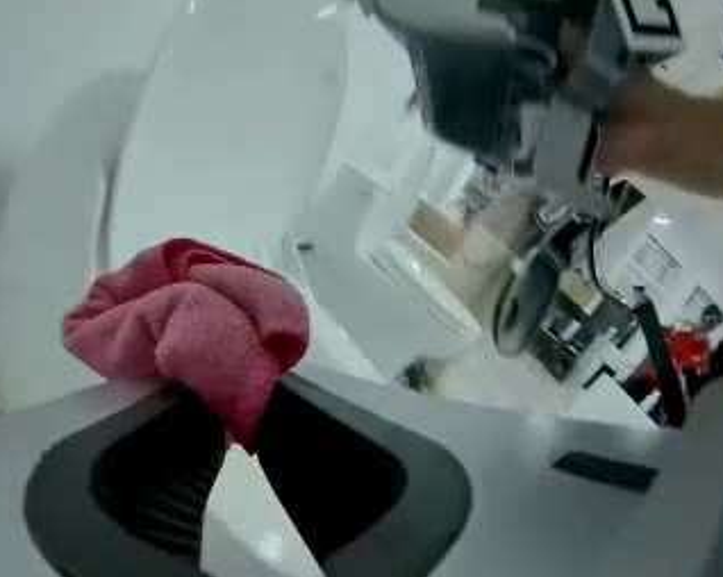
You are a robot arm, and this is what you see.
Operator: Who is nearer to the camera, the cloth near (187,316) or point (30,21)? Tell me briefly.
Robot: For the cloth near (187,316) versus point (30,21), closer to the camera is the cloth near (187,316).
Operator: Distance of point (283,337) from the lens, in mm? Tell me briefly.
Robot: Relative to the camera, point (283,337) sits at a depth of 98 millimeters.
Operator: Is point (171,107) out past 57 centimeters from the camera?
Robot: no
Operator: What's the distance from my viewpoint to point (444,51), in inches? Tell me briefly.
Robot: Along the camera's viewing axis, point (444,51) is 6.6 inches out.
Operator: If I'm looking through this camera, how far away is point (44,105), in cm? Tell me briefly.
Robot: Looking through the camera, point (44,105) is about 33.3 centimeters away.
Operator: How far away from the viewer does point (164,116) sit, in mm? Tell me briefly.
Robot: Point (164,116) has a depth from the camera of 234 millimeters.
